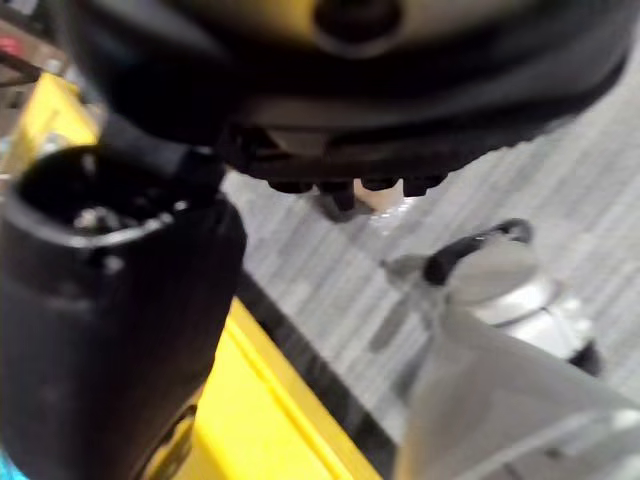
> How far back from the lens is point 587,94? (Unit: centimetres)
6.5
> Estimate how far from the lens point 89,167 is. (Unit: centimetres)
5.4
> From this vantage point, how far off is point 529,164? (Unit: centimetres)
52.4
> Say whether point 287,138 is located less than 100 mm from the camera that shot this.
yes
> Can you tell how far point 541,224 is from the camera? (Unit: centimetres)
51.5
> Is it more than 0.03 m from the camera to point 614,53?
yes
